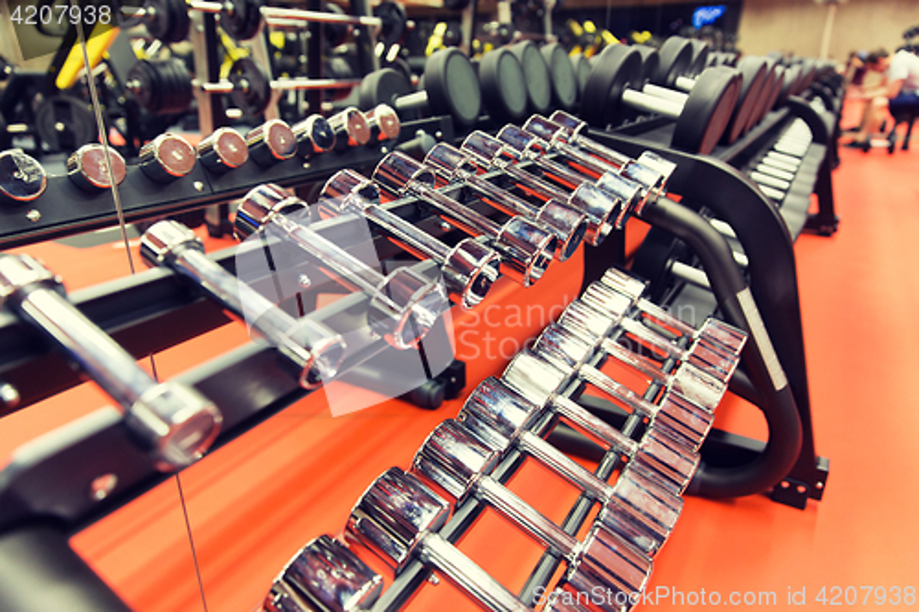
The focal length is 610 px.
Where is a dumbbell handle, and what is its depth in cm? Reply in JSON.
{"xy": [89, 346], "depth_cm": 38.6}
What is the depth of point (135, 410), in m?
0.351
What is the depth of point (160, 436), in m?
0.343
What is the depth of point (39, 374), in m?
0.462
